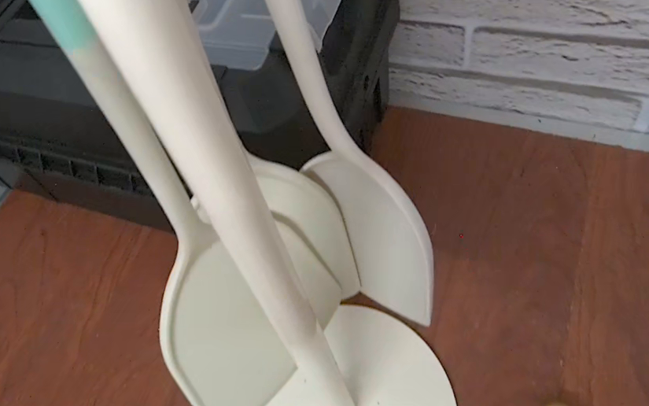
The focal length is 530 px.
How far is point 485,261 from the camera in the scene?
41.2cm

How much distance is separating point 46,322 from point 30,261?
0.220 feet

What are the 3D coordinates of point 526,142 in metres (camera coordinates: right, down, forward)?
(0.163, -0.049, 0.458)

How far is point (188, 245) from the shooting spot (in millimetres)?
229

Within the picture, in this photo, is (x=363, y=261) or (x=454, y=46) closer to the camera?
(x=363, y=261)

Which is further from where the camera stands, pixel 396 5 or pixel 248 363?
pixel 396 5

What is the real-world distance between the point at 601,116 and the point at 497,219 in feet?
0.427

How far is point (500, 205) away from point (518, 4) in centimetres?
14.4

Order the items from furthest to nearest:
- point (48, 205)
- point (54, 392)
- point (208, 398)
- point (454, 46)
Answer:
1. point (48, 205)
2. point (454, 46)
3. point (54, 392)
4. point (208, 398)

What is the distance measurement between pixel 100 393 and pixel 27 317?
109mm

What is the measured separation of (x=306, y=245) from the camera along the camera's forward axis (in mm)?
280

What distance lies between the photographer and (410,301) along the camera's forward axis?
0.951 ft

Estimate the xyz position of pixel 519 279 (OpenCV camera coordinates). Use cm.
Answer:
(13.5, 4.9, 40.1)

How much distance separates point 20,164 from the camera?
406mm

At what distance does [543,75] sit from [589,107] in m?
0.046

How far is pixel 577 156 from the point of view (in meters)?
0.445

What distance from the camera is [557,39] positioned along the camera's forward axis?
42.5 centimetres

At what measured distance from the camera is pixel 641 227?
16.13 inches

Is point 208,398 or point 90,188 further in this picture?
point 90,188

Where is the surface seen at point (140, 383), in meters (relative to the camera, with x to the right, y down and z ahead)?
(-0.142, 0.126, 0.399)

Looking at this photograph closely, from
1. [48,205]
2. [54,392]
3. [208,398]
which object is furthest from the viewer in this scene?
[48,205]

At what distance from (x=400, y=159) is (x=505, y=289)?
131 millimetres

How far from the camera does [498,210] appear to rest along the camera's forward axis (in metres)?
0.432
